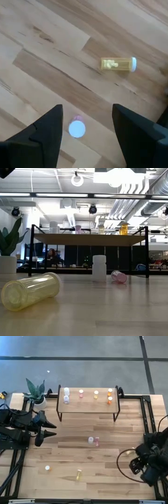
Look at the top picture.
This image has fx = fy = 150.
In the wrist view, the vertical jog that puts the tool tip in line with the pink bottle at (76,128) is 9.5 centimeters down.
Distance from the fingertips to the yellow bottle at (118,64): 21.2 centimeters.
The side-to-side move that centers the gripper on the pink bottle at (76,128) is 0.9 centimeters left.
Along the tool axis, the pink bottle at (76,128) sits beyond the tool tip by 10.6 centimeters.
